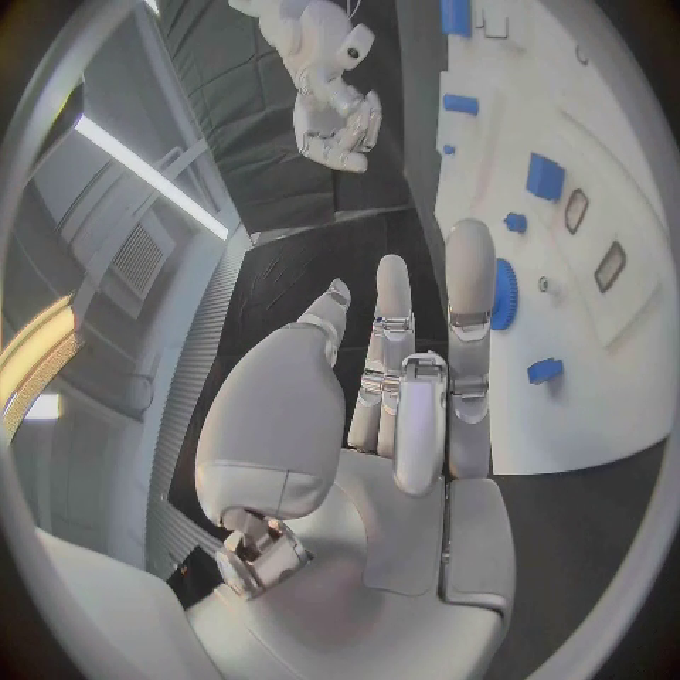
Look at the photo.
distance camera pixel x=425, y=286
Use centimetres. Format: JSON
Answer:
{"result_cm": 77.7}
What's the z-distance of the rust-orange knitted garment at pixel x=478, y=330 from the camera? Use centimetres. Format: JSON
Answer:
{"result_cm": null}
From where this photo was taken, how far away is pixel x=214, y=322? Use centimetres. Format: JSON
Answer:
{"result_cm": 126.1}
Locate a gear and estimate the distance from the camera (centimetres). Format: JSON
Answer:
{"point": [505, 293], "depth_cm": 14.3}
